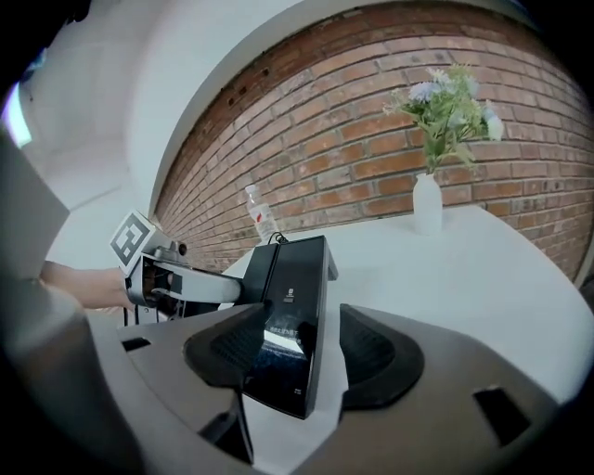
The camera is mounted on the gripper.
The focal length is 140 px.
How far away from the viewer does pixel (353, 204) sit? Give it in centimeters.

43.5 cm

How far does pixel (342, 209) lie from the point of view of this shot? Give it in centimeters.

45.9 cm

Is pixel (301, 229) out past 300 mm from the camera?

Yes

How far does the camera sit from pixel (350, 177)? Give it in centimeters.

40.1 cm

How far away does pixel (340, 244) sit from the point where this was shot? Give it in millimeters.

369 mm

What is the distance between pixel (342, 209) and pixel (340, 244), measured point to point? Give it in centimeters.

15.0 cm

